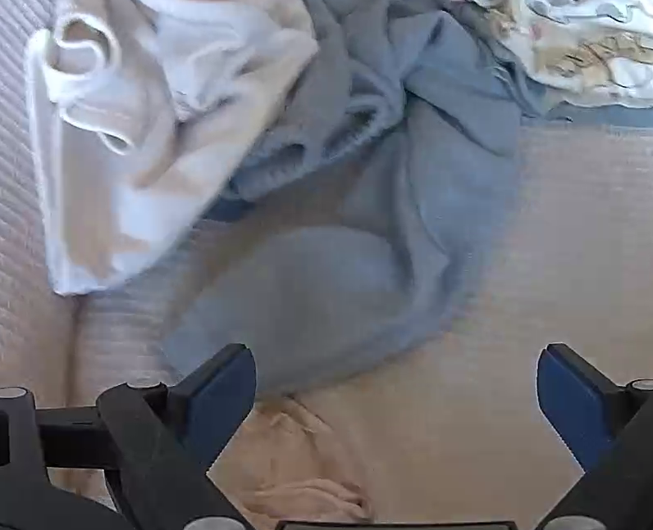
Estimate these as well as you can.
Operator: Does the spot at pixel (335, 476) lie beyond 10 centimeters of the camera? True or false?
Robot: True.
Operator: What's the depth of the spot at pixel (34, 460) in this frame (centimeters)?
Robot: The spot at pixel (34, 460) sits about 8 centimeters away.
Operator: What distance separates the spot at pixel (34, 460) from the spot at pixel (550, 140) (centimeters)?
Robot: Looks like 44 centimeters.
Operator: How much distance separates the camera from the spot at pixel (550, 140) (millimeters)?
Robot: Approximately 442 millimeters.
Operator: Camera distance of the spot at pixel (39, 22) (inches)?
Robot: 15 inches.
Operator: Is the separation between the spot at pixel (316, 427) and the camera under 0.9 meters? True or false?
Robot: True.
